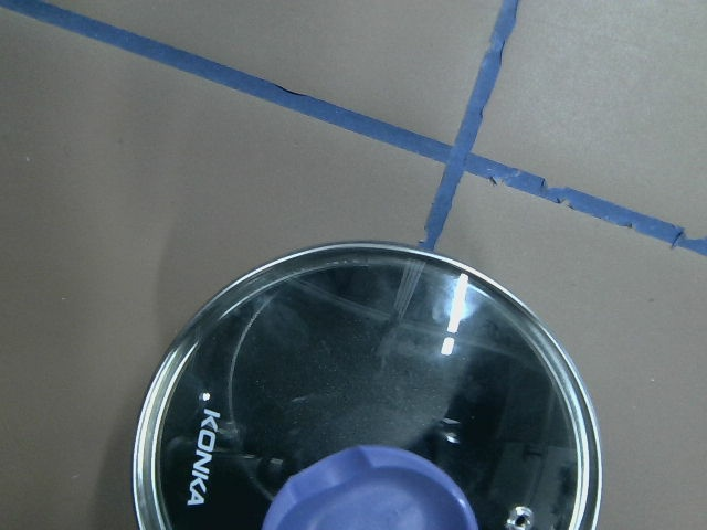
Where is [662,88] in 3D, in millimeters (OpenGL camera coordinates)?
(163, 95, -270)

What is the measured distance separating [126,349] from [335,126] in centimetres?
16.7

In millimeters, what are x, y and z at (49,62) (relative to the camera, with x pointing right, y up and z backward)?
(-163, 110, -274)

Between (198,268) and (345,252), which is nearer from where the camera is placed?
(345,252)

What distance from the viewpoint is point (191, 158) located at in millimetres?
276

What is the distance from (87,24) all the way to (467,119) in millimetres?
208

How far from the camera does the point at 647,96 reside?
27.1 centimetres

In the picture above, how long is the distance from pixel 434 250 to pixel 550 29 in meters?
0.131

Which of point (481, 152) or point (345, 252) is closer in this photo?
point (345, 252)

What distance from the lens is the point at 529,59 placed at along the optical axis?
0.270 metres

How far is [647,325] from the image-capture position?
0.914 ft

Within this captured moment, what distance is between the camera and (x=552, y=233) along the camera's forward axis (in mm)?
276

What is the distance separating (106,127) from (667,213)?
0.304 m

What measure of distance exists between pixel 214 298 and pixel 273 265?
28 millimetres

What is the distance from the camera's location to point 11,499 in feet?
0.946

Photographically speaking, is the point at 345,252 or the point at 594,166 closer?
the point at 345,252

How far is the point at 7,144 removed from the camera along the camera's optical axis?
0.909 ft

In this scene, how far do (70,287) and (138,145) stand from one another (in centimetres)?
8.7

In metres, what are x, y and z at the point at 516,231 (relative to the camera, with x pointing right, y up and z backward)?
(0.087, 0.020, -0.276)

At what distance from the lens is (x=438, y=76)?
272 mm

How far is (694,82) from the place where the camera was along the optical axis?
27.0 centimetres
